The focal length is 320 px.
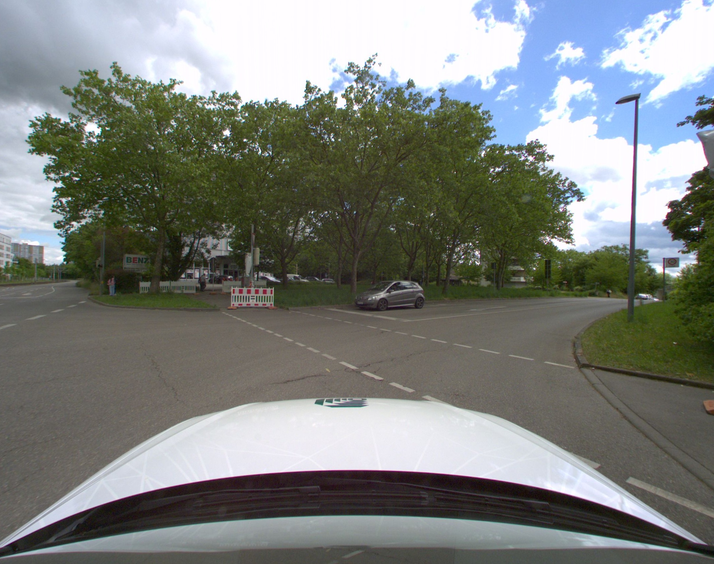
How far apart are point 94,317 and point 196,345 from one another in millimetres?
8058

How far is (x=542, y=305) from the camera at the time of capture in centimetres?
2074

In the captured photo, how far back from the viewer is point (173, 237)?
28044 mm

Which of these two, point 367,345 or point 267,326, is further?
point 267,326

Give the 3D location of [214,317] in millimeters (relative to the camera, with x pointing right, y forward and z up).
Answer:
(-5662, 12218, -1390)

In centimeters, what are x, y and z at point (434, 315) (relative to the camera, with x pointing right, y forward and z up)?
(331, 1411, -144)

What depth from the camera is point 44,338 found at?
741cm

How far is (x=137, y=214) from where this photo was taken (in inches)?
888

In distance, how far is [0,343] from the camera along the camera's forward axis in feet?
22.0

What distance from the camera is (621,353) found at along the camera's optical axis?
6.63 meters

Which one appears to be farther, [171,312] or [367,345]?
[171,312]

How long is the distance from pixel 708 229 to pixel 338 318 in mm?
10178

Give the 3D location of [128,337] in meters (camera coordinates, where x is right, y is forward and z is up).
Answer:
(-5.74, 7.61, -1.38)

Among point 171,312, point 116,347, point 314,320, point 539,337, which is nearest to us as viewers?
point 116,347

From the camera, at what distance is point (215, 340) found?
7.61 meters

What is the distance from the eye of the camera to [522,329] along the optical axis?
1051 centimetres

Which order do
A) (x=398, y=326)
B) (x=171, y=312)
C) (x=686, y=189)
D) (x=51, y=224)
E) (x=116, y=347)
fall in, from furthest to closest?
(x=686, y=189) > (x=51, y=224) > (x=171, y=312) > (x=398, y=326) > (x=116, y=347)

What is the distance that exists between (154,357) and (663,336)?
39.7ft

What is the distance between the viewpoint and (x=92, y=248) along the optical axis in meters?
29.7

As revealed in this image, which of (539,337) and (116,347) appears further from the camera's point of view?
(539,337)

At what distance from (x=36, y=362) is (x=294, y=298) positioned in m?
12.7

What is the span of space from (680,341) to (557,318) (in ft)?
20.5

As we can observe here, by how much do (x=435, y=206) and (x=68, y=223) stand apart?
930 inches
